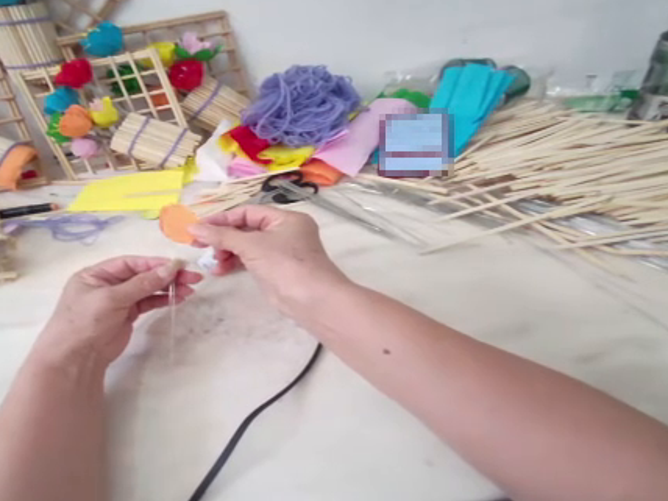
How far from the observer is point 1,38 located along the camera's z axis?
52.9 centimetres

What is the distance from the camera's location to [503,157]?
0.554 metres

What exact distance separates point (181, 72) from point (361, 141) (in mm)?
257

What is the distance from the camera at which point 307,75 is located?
1.982 ft

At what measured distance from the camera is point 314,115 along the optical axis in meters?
0.579

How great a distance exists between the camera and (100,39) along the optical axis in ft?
1.783

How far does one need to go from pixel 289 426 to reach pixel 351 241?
9.41 inches

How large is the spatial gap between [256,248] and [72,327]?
0.442ft

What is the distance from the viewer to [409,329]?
273 millimetres

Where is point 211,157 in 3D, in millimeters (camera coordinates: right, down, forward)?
(-149, -149, 569)

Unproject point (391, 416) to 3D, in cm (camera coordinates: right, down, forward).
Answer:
(3.3, 13.8, 31.9)

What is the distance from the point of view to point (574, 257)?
453mm

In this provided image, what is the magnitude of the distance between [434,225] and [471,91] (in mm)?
318

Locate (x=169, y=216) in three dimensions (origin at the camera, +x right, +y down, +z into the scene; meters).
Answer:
(-0.114, -0.031, 0.324)

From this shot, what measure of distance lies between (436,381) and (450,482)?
0.081 metres

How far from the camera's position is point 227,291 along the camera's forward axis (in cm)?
42.1

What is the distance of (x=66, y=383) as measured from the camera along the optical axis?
271 millimetres
